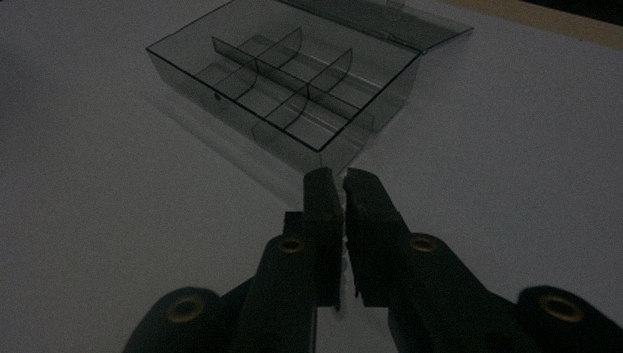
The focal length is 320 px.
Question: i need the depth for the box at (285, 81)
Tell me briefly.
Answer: Depth: 26.9cm.

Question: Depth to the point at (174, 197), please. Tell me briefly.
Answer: The camera is 22.3cm from the point at (174, 197).

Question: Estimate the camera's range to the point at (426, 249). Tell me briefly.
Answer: I'd estimate 6.9cm.

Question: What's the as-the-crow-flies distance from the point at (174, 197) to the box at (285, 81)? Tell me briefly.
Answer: Somewhere around 12.9cm.

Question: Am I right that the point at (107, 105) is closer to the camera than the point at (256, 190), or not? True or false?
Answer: False.

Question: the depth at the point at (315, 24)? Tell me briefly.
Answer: 28.9cm, roughly.

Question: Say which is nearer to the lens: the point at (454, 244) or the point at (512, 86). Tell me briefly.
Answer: It looks like the point at (454, 244) is nearer.

